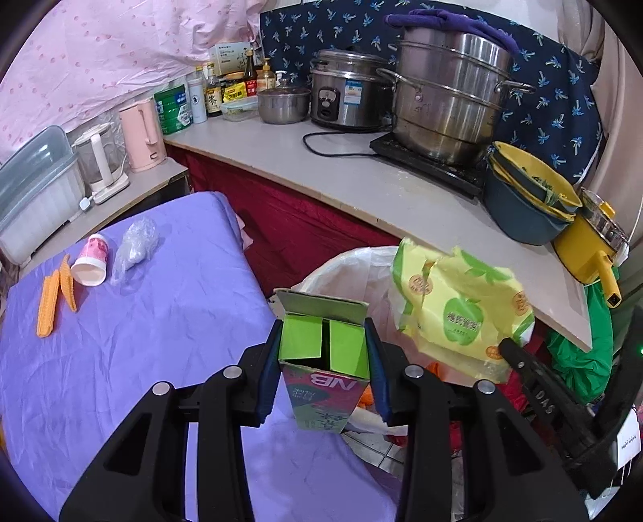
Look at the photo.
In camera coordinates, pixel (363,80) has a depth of 21.9 in.
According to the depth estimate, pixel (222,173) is 28.0 in from the camera.
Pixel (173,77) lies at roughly 26.3 in from the camera.
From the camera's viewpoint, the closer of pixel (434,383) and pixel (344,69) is pixel (434,383).
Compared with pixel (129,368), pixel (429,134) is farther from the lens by 8.7 in.
